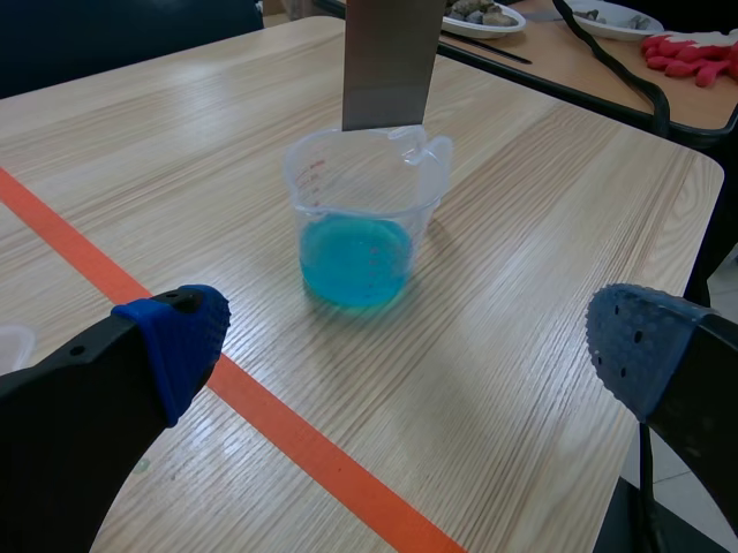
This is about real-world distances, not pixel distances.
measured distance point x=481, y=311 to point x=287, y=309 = 13 centimetres
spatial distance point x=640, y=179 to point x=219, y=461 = 46 centimetres
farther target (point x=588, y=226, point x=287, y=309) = Point x=588, y=226
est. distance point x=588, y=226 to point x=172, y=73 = 48 centimetres
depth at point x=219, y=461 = 22 centimetres
